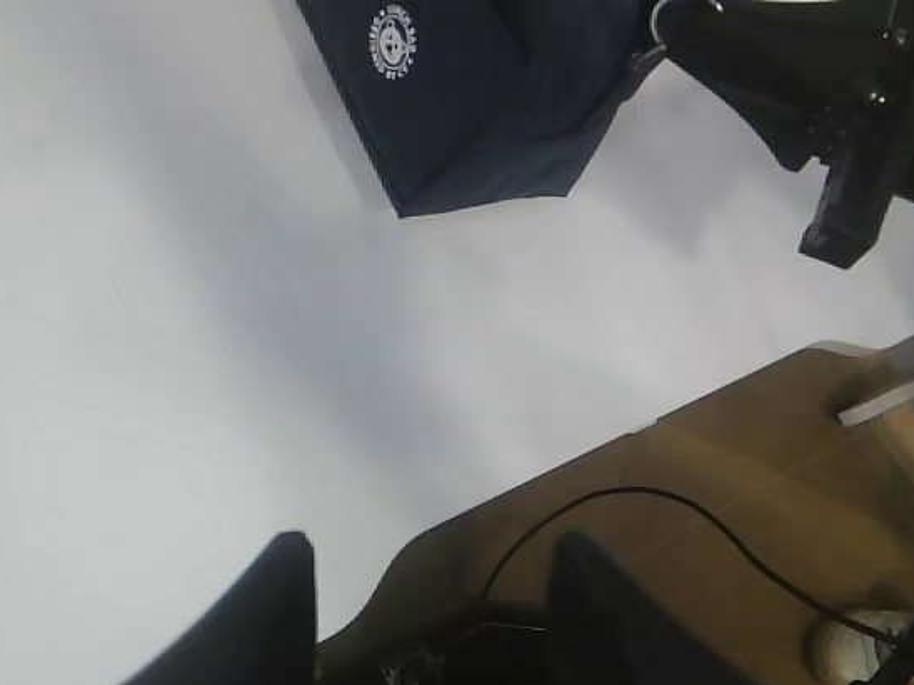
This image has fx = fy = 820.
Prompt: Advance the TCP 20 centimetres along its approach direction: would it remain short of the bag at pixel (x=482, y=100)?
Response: yes

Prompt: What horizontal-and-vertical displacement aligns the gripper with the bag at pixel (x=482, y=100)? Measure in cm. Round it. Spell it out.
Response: right: three centimetres; up: five centimetres

